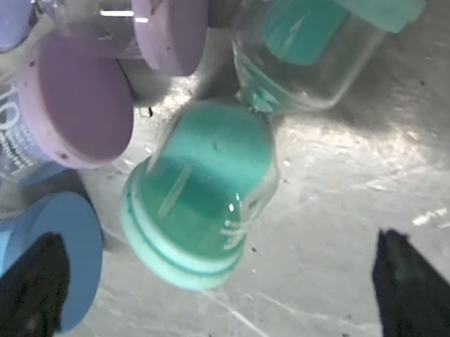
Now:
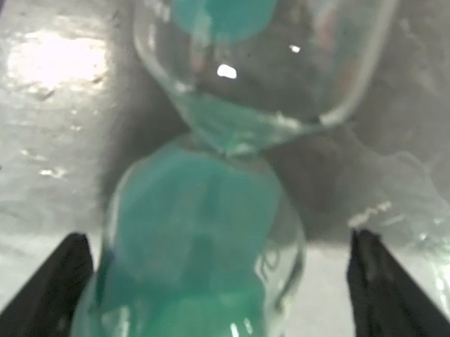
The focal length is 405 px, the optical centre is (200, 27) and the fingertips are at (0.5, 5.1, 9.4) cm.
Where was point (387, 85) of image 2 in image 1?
[442, 120]
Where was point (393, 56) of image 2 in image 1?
[444, 99]
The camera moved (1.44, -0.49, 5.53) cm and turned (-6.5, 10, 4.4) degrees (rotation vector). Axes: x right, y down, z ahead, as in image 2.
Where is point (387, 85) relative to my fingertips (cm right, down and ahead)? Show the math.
In image 1: (442, 120)
Lens distortion: small, but non-square pixels can throw off triangulation
Depth by eye: about 9.0 cm
Right of the camera = (x - centre x) * depth / focal length = (387 - 200) * 9.0 / 405 = 4.2 cm
Down from the camera = (y - centre y) * depth / focal length = (85 - 27) * 9.0 / 405 = 1.3 cm
Offset = (right, down, depth) - fingertips = (4.2, 1.3, 9.0) - (0.5, 5.1, 9.4) = (3.7, -3.8, -0.4) cm
Would the fingertips close on that exact spot? no
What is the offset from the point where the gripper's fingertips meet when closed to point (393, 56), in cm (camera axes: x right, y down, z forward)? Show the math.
In image 1: (444, 99)
Lens distortion: small
Corrected for the turn = (444, 99) rotated by (6.5, -10, -4.4) degrees = (357, 34)
Parallax in x = 357 - 393 = -36 px
Pixels from centre = 357 - 200 = 157 px
Depth = (focal length * move right - pixels from centre * move ahead) / parallax = (405 * 1.44 - 157 * 5.53) / (-36) = (583.2 - 868.21) / (-36) = -285.01 / (-36) = 7.9 cm
Right of the camera = (x - centre x) * depth / focal length = (393 - 200) * 7.9 / 405 = 3.8 cm
Down from the camera = (y - centre y) * depth / focal length = (56 - 27) * 7.9 / 405 = 0.6 cm
Offset = (right, down, depth) - fingertips = (3.8, 0.6, 7.9) - (0.5, 5.1, 9.4) = (3.3, -4.5, -1.5) cm
Would the fingertips close on that exact spot? no
